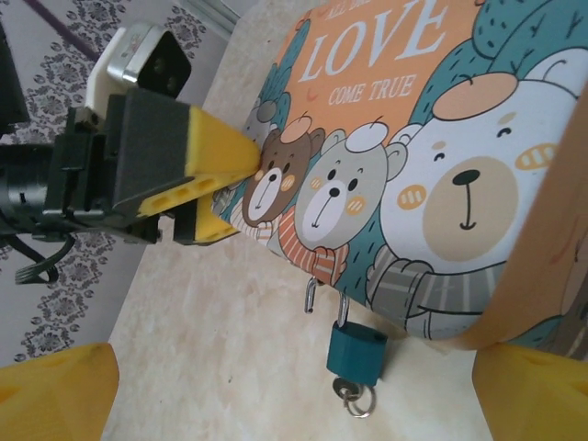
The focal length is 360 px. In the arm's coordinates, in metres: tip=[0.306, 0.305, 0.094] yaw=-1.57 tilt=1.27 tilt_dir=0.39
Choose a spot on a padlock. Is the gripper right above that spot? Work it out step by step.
Padlock: pixel (356, 354)
Where the gripper would land: (464, 398)
Gap right in the picture ≈ -0.031 m
Gap up in the picture ≈ 0.019 m
Picture right, in the arm's axes = (cos(yaw), sin(yaw)) = (cos(-1.57), sin(-1.57)) = (0.001, -1.000)
Picture up, in the arm's axes = (-sin(yaw), cos(yaw)) = (1.000, 0.001)
Move = gap right × picture right + gap up × picture up = -0.031 × (0.001, -1.000) + 0.019 × (1.000, 0.001) = (0.019, 0.031) m
New position = tip + move = (0.306, 0.305) + (0.019, 0.031) = (0.325, 0.336) m
Length of the move = √(0.019² + 0.031²) = 0.036 m
Lined up (within 0.02 m)? 0.036 ≥ 0.02, so no
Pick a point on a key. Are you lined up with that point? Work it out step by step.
Key: pixel (352, 393)
Where the gripper would land: (464, 398)
Gap right in the picture ≈ -0.052 m
Gap up in the picture ≈ 0.009 m
Picture right, in the arm's axes = (cos(yaw), sin(yaw)) = (cos(-1.57), sin(-1.57)) = (0.001, -1.000)
Picture up, in the arm's axes = (-sin(yaw), cos(yaw)) = (1.000, 0.001)
Move = gap right × picture right + gap up × picture up = -0.052 × (0.001, -1.000) + 0.009 × (1.000, 0.001) = (0.009, 0.052) m
New position = tip + move = (0.306, 0.305) + (0.009, 0.052) = (0.315, 0.357) m
Length of the move = √(0.009² + 0.052²) = 0.053 m
Lined up (within 0.02 m)? 0.053 ≥ 0.02, so no
